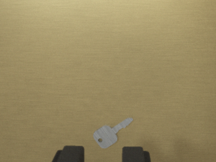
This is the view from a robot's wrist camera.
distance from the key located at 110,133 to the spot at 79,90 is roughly 4.7 centimetres
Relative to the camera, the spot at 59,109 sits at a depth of 24.5 centimetres.
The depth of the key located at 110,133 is 24.2 centimetres.
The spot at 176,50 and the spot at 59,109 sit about 11.8 centimetres from each other.
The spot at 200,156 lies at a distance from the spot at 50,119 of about 14.1 centimetres.
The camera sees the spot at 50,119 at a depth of 24.9 centimetres.
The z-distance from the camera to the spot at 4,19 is 23.0 centimetres.
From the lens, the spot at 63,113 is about 24.6 centimetres away.
